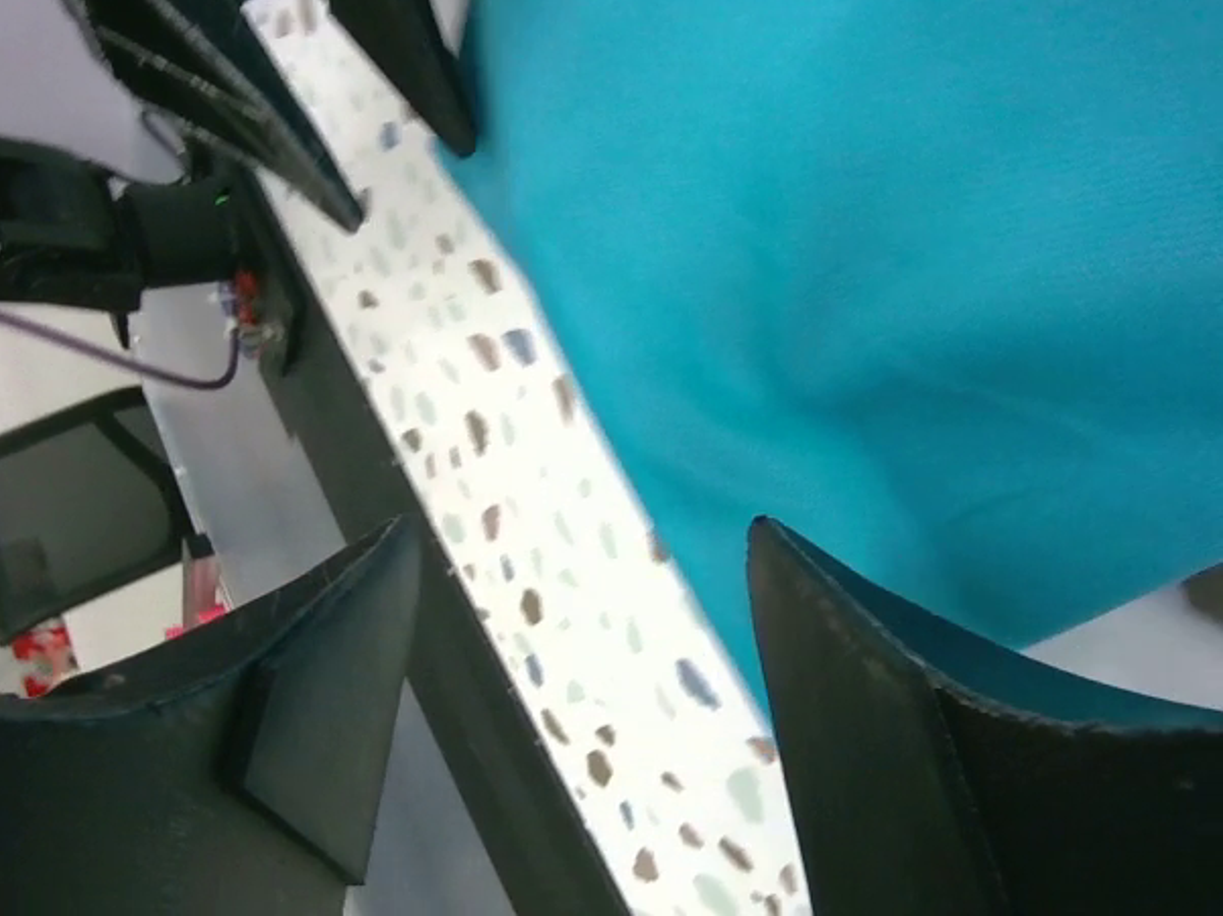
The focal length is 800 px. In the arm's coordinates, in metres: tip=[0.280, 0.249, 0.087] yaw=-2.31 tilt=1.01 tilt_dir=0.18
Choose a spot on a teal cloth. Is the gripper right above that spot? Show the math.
Teal cloth: pixel (860, 216)
Spot straight below the gripper: (768, 471)
Gap right in the picture: about 0.020 m
Gap up in the picture: about 0.057 m
Picture right, in the arm's axes = (cos(yaw), sin(yaw)) = (cos(-2.31), sin(-2.31)) = (-0.674, -0.739)
Picture up, in the arm's axes = (-sin(yaw), cos(yaw)) = (0.739, -0.674)
Move = gap right * picture right + gap up * picture up = 0.020 * (-0.674, -0.739) + 0.057 * (0.739, -0.674) = (0.029, -0.053) m
Goal = tip + move = (0.280, 0.249) + (0.029, -0.053) = (0.309, 0.196) m
Distance to move = sqrt(0.029^2 + (-0.053)^2) = 0.060 m
Lined up (within 0.02 m)? 0.060 >= 0.02, so no
